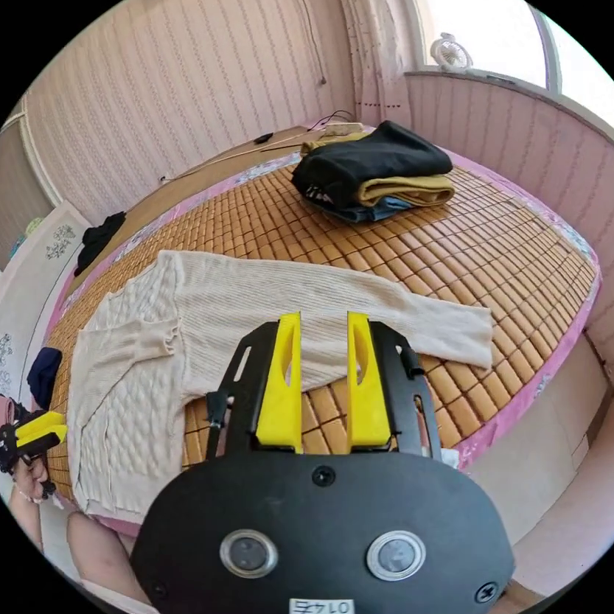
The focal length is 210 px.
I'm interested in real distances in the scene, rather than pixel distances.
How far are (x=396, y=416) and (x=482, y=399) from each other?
222 mm

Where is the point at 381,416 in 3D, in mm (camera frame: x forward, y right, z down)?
(61, 25, 37)

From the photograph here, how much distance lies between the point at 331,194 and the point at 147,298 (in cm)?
48.5

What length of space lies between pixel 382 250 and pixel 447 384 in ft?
0.797

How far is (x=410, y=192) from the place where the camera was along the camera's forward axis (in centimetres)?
34.9

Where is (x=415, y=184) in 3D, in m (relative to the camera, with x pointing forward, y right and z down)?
(0.331, 0.206, -0.242)

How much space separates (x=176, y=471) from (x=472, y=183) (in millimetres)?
927

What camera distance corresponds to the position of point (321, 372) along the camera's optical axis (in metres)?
0.244

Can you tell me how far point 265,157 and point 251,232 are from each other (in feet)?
2.412

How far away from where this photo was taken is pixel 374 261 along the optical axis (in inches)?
13.14

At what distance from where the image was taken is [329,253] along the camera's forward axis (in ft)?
1.209

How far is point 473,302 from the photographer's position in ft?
0.804

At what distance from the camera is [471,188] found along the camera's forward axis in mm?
419

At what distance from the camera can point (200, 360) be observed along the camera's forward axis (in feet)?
0.962

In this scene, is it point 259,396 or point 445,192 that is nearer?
point 259,396

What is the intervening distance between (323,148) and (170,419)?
0.609m

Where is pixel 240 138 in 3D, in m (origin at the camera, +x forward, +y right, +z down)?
(1.431, -0.606, -1.459)

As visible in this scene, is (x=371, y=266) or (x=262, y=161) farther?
(x=262, y=161)

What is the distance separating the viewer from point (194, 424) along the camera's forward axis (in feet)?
0.786

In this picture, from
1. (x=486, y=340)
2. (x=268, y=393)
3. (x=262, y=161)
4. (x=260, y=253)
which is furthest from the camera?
(x=262, y=161)

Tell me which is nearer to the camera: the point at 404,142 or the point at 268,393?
the point at 268,393

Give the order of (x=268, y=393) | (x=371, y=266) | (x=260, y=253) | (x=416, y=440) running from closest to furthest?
(x=416, y=440)
(x=268, y=393)
(x=371, y=266)
(x=260, y=253)

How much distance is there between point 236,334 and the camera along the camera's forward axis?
30.4cm
